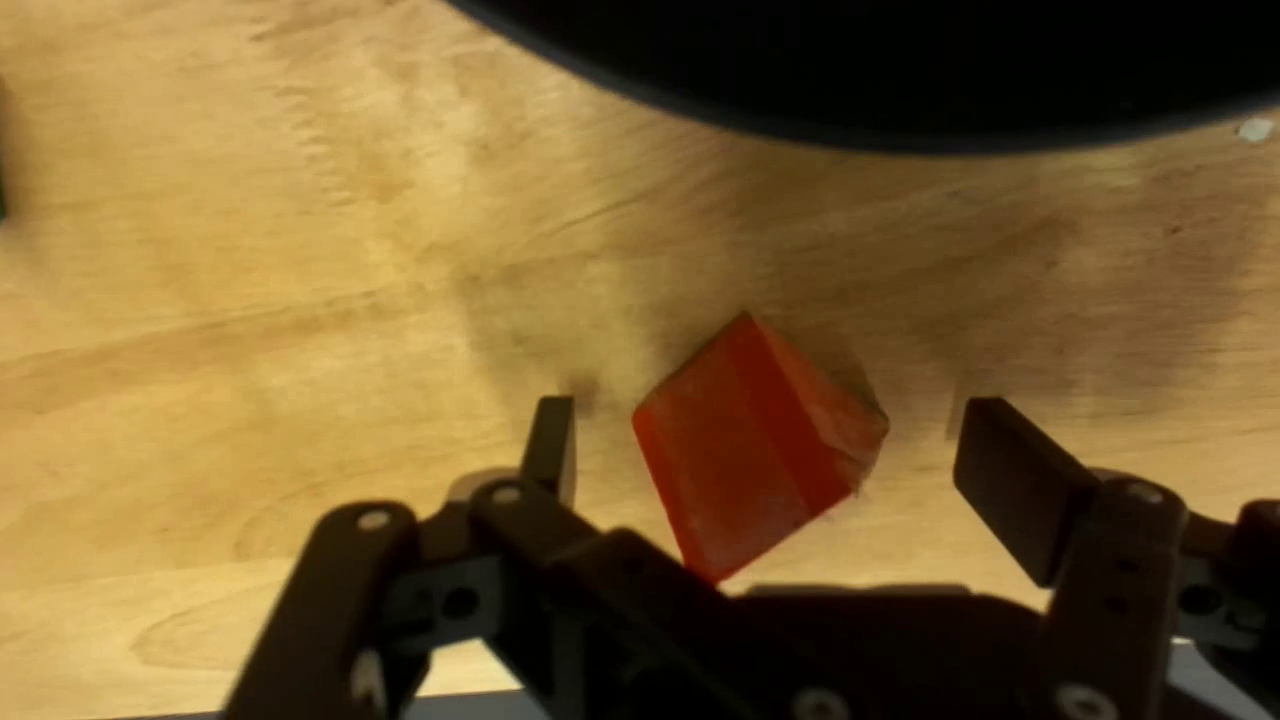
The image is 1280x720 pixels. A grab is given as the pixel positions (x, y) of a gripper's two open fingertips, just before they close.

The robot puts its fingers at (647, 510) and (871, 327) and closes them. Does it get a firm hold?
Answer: Yes

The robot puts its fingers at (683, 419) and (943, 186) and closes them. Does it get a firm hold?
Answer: No

